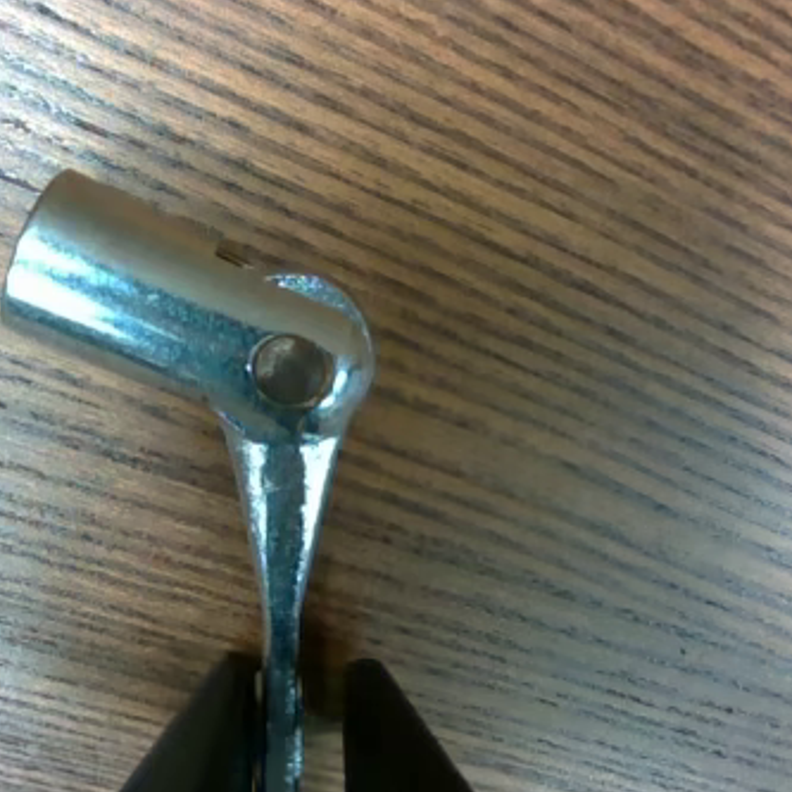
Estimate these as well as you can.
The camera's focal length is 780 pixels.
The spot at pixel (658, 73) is 0.0 centimeters above the table.
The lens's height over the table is 8.6 centimeters.
